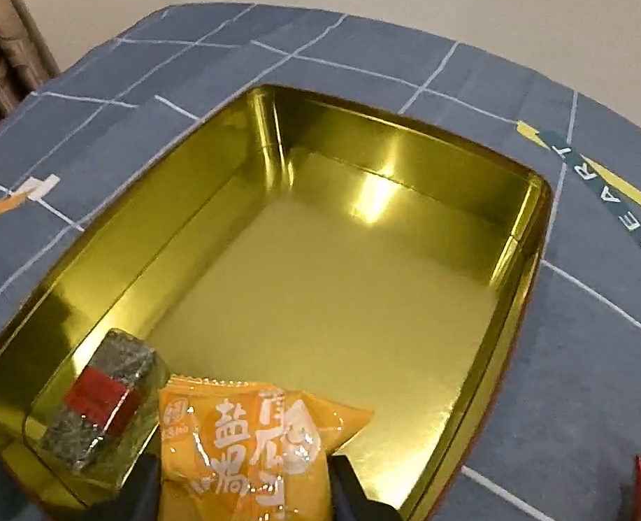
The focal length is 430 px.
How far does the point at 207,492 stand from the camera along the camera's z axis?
0.304 ft

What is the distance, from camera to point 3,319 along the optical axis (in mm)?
189

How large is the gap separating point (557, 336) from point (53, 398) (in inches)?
10.02

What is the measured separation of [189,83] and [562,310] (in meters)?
0.320

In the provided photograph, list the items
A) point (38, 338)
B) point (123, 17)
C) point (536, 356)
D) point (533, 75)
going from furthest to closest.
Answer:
point (123, 17) > point (533, 75) > point (536, 356) > point (38, 338)

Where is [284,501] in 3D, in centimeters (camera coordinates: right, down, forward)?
(-0.7, 5.8, 9.3)

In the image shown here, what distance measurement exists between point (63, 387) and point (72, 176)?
0.159 metres

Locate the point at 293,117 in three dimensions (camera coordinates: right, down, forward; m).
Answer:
(-0.014, -0.087, 0.253)

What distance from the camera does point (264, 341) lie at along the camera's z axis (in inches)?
7.61

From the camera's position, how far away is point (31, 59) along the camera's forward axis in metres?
0.756

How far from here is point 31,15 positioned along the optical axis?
2.294 feet

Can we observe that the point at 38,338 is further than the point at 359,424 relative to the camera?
Yes

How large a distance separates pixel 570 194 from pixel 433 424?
0.632 ft

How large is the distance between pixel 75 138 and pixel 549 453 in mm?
401

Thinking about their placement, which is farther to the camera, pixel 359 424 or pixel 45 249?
pixel 45 249

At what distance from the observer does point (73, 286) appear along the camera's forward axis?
0.174 meters

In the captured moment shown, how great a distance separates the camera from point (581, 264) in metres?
0.223

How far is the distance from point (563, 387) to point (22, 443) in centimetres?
25.7

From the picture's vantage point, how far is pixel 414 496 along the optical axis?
150 mm

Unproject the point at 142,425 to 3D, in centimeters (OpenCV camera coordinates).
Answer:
(-6.9, 6.4, 14.9)

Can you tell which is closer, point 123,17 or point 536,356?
point 536,356

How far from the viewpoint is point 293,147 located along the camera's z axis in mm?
273

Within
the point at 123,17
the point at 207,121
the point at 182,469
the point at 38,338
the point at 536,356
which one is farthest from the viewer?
the point at 123,17
